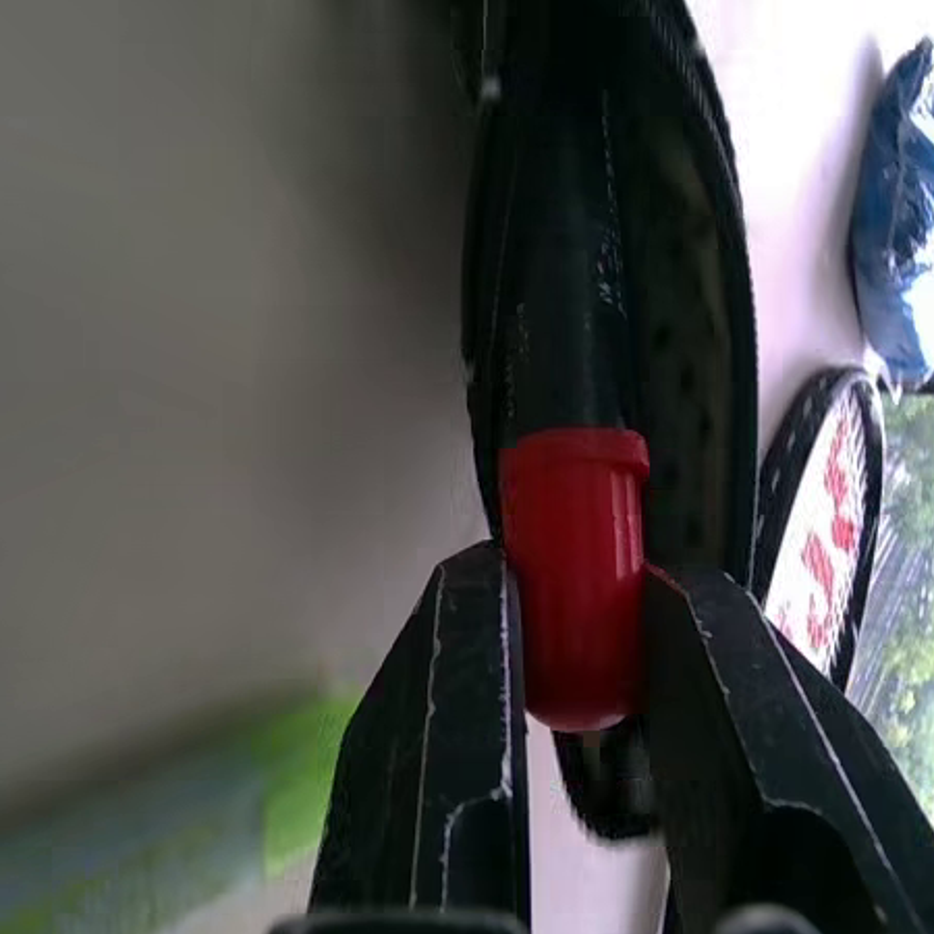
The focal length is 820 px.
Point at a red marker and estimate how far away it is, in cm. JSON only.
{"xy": [571, 544], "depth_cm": 9.2}
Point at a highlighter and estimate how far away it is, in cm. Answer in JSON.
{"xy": [100, 854], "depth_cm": 11.1}
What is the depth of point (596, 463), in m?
0.10
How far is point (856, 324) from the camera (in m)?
0.45
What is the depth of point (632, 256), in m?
0.12
